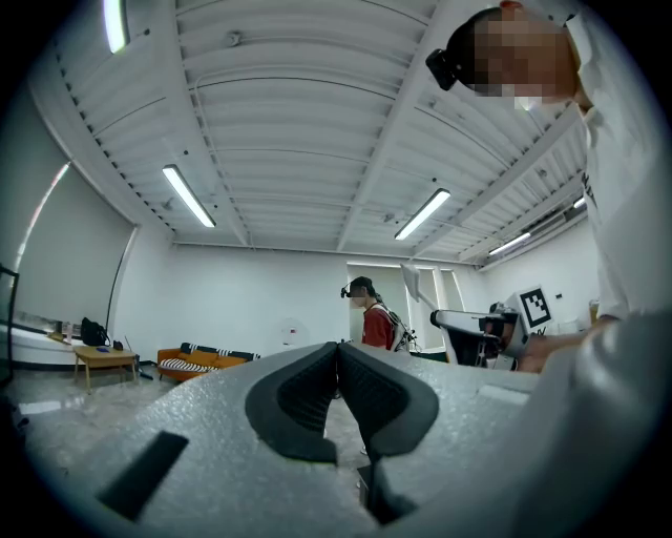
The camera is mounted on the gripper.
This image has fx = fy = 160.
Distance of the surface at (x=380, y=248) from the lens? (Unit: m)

3.651 m

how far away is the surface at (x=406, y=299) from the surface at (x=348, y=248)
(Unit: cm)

193.8 cm

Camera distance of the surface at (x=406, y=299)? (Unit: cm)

369.0 cm

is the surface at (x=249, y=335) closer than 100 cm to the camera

No

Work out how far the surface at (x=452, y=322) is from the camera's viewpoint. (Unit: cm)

21.0 cm

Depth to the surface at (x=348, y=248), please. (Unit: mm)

3473 mm

